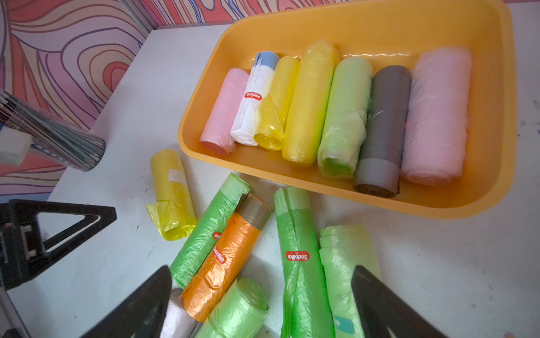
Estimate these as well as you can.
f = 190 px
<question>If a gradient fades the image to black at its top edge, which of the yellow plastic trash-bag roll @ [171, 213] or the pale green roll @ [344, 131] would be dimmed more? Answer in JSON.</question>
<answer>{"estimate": "the pale green roll"}</answer>
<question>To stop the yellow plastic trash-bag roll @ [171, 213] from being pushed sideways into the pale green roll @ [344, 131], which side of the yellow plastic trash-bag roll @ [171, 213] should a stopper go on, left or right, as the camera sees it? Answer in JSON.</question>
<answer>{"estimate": "right"}</answer>
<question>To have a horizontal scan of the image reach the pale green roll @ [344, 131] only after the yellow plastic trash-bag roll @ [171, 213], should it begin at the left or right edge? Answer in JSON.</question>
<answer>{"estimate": "left"}</answer>
